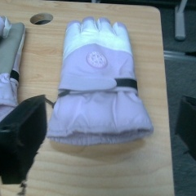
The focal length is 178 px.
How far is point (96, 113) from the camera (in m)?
0.190
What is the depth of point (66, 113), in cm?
19.6
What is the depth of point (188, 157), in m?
0.795
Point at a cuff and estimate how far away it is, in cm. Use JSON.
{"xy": [100, 131], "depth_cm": 18.0}
